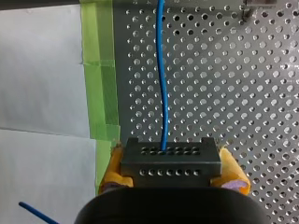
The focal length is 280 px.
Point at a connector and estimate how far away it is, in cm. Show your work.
Position in the image: (170, 162)
Endpoints: (121, 162), (220, 162)
Size in the image = 220 − 121 = 99 px
True size ≈ 4.1 cm
Distance = focal length × true size / size in the image = 280 × 4.1 / 99 = 11.6 cm
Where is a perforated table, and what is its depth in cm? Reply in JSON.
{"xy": [294, 116], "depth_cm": 40.0}
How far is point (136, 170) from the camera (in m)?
0.118
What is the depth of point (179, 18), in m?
0.401
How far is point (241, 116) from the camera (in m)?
0.414
